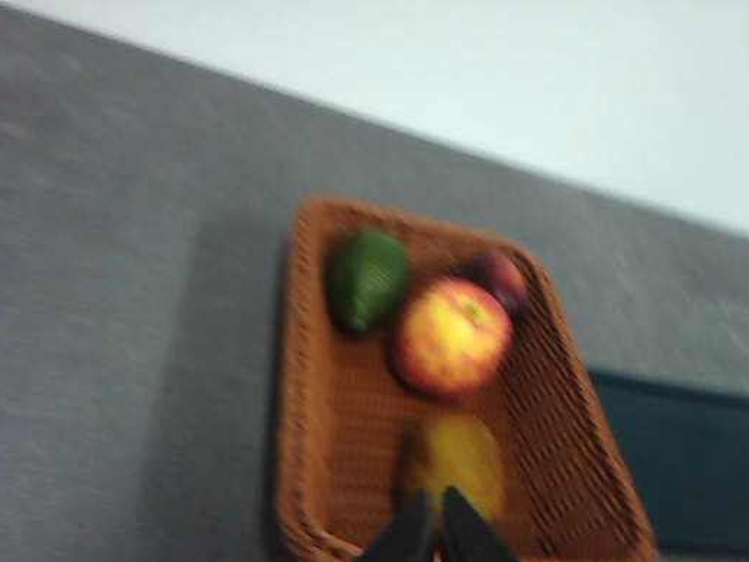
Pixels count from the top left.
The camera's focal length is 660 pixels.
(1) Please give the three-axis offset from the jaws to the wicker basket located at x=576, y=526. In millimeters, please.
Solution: right 78 millimeters / down 153 millimeters / forward 210 millimeters
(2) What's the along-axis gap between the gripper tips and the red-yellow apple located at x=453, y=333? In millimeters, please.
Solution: around 264 millimeters
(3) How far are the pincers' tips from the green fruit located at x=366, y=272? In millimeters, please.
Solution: around 313 millimeters
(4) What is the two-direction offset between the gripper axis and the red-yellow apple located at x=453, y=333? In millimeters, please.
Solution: right 8 millimeters / down 57 millimeters
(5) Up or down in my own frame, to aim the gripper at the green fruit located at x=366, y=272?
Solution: down
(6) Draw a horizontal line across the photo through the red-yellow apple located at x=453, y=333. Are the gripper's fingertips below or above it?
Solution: below
